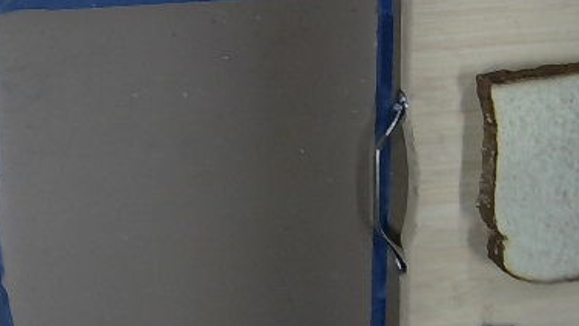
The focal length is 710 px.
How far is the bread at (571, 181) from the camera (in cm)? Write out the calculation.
Real size ~ 13.4 cm
Endpoints: (570, 64), (573, 279)
Size in the image = sqrt((573 - 570)**2 + (279 - 64)**2) = 215 px
Distance = focal length * real size / size in the image = 710 * 13.4 / 215 = 44.3 cm
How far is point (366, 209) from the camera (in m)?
0.447
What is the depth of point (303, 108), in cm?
42.8
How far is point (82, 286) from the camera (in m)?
0.447
